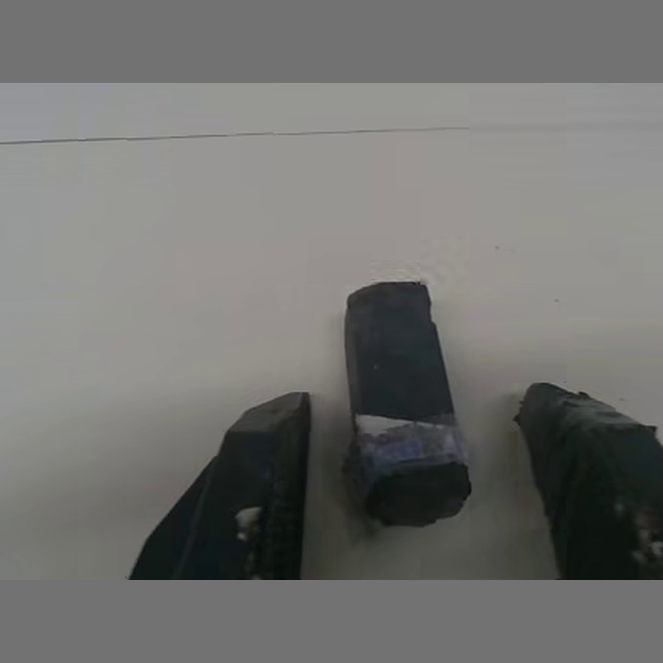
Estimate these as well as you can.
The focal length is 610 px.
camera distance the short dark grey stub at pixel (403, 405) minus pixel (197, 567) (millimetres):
31
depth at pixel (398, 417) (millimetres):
92
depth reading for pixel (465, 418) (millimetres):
108
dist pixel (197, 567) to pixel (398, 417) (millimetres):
40
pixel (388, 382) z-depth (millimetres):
96
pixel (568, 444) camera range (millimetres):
85
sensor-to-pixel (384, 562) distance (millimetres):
95
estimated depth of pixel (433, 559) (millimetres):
95
